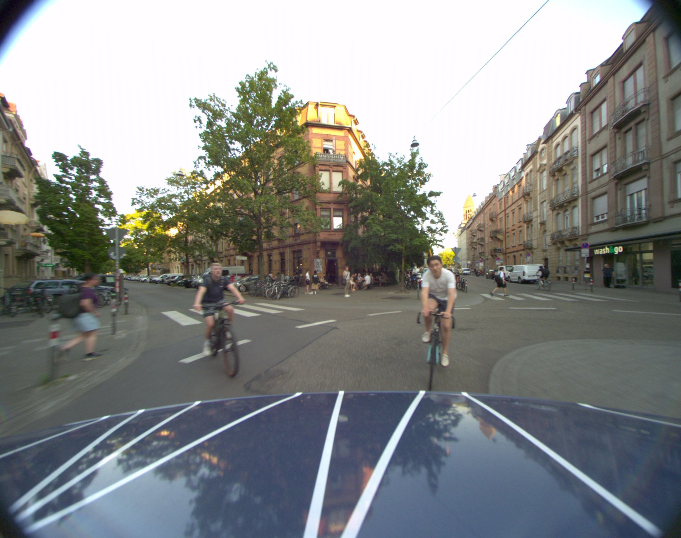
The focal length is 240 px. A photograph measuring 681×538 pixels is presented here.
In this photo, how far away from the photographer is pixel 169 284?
38717mm

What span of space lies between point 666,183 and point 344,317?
19911 mm

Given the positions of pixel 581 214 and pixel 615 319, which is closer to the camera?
pixel 615 319

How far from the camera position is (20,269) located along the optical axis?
23.7m

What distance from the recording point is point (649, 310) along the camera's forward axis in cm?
897

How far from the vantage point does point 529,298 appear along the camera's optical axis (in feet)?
45.1

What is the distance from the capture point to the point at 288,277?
2470 cm

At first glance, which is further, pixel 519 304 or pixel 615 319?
pixel 519 304

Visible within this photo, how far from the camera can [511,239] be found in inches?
1554

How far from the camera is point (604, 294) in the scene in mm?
14216

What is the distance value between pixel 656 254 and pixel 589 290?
12.0ft

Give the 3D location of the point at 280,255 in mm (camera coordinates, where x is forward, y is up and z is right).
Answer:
(27248, 1863, -6998)

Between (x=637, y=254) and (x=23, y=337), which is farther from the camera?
(x=637, y=254)

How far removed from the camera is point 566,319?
25.4 feet

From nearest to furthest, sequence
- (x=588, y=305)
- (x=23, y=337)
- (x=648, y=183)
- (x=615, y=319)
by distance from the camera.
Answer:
(x=23, y=337)
(x=615, y=319)
(x=588, y=305)
(x=648, y=183)

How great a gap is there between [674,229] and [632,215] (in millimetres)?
3805

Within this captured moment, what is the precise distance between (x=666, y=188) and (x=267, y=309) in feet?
74.9

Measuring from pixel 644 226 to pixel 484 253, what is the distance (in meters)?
47.3

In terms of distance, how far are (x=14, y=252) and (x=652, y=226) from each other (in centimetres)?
4986

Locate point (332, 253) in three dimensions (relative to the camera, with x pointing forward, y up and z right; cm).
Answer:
(2444, 191, -97)

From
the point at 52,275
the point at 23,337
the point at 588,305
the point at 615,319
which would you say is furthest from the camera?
the point at 52,275

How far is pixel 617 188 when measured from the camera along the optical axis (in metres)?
16.9

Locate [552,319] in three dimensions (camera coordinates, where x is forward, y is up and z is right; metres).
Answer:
(7.82, -1.56, 6.91)
